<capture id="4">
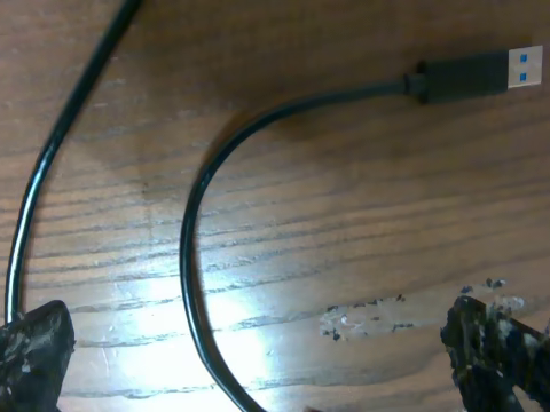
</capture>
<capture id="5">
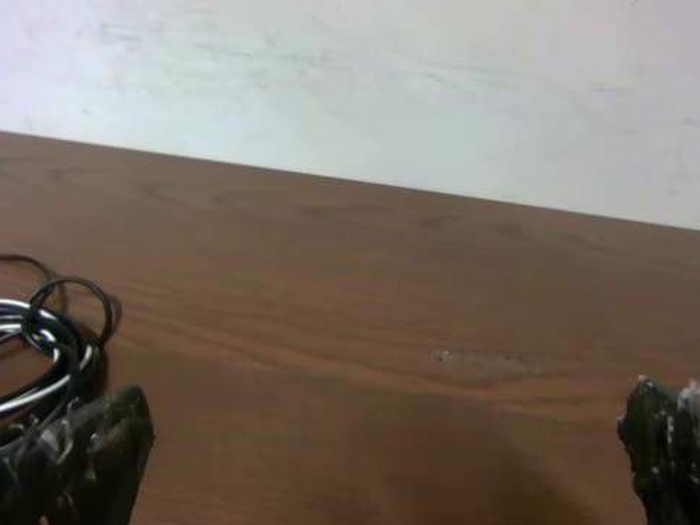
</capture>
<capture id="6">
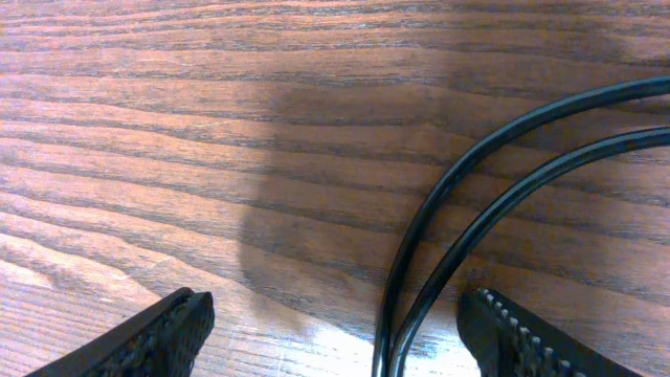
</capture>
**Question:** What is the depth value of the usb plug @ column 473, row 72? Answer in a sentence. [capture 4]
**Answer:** In camera coordinates, the usb plug @ column 473, row 72 has a depth of 127 millimeters.

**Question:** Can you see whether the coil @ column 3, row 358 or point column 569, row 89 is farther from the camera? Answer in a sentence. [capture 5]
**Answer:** Between the coil @ column 3, row 358 and point column 569, row 89, the object deeper in the scene is point column 569, row 89.

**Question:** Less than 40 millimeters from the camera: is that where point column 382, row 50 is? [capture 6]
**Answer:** No

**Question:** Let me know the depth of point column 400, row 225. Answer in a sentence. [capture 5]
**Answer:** Relative to the camera, point column 400, row 225 sits at a depth of 522 millimeters.

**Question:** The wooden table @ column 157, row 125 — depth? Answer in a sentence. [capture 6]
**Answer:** The distance from the camera to the wooden table @ column 157, row 125 comes out to 123 millimeters.

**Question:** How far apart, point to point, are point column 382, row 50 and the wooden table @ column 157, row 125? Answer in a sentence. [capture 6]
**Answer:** The estimated distance from the wooden table @ column 157, row 125 to point column 382, row 50 is 84 millimeters.

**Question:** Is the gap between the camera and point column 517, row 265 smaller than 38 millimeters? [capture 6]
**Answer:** No

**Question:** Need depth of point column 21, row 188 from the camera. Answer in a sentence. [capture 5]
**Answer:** Seen from the camera, point column 21, row 188 lies at a depth of 533 millimeters.

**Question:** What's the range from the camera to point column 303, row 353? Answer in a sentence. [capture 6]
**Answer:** Looking through the camera, point column 303, row 353 is about 114 millimeters away.

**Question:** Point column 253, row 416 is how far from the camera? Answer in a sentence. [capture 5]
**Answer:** Point column 253, row 416 appears at a camera distance of 296 millimeters.

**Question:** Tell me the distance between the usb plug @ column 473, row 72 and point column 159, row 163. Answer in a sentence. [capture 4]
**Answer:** Taking depth into account, the usb plug @ column 473, row 72 and point column 159, row 163 are 112 millimeters apart.

